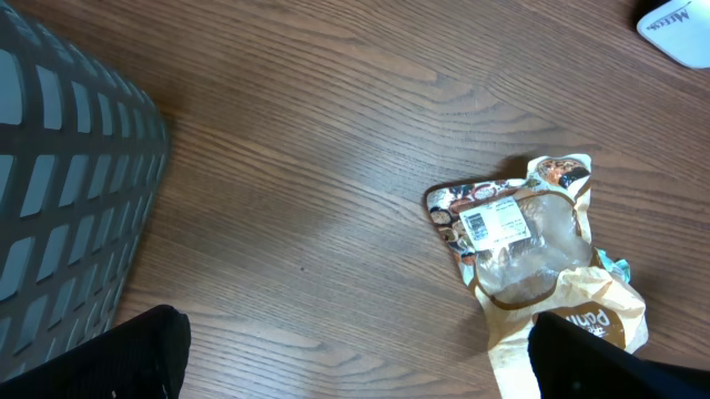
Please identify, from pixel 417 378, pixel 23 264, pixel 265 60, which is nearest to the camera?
pixel 23 264

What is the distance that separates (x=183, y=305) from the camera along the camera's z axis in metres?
0.342

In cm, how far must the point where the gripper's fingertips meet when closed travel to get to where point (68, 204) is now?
15.4

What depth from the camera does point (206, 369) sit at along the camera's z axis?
0.353 meters

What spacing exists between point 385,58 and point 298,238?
187 mm

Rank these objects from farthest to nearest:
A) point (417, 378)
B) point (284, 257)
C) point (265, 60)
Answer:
point (417, 378) > point (284, 257) > point (265, 60)

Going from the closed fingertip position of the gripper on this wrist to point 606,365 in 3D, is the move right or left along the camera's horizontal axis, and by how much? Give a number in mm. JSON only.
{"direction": "right", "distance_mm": 49}

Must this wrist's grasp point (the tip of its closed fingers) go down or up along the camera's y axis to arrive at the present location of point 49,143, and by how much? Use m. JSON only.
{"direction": "up", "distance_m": 0.056}

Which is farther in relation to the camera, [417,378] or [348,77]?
[417,378]

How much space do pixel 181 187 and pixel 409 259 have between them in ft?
0.741

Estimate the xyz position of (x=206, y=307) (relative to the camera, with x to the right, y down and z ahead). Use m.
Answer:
(-0.144, 0.102, 0.345)

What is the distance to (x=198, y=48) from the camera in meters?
0.315

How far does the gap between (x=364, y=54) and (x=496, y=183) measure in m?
0.174

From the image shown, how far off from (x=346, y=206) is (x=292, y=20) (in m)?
0.175

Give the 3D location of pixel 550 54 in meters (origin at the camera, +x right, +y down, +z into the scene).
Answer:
(0.187, -0.142, 0.346)

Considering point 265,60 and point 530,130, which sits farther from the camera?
point 530,130

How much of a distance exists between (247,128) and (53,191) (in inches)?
7.42

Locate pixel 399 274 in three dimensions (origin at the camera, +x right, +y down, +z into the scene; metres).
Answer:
(0.042, 0.073, 0.358)

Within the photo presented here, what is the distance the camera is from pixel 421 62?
0.335 metres

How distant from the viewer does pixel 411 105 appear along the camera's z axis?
0.339 meters

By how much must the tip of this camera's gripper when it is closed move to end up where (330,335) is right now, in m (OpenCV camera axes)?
(-0.026, 0.100, 0.264)

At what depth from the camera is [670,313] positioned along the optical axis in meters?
0.394

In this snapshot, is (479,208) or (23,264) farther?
(479,208)

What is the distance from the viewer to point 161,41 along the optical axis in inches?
12.24

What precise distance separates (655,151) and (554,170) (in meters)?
0.128

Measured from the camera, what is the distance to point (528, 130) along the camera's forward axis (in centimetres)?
35.3

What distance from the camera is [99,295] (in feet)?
0.834
